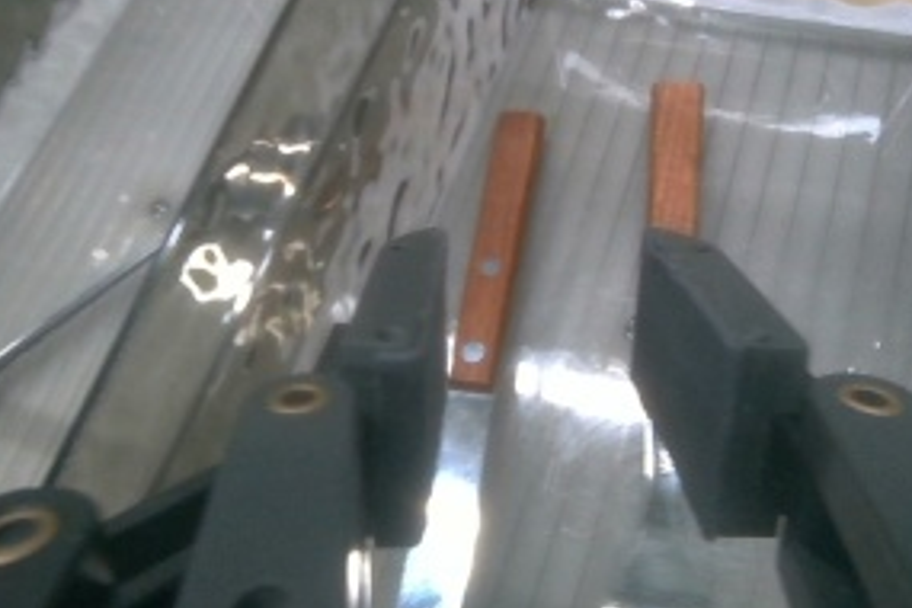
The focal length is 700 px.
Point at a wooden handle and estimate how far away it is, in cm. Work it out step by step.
Location: (516, 155)
Edges: (469, 390), (523, 113)
Size in pixels = sqrt((523 - 469)^2 + (390 - 113)^2) = 282 px
Physical size: about 9.1 cm
Distance = focal length * physical size / size in pixels = 700 * 9.1 / 282 = 22.6 cm
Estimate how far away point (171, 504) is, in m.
0.06
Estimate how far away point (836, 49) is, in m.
0.24
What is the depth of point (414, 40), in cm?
19.4
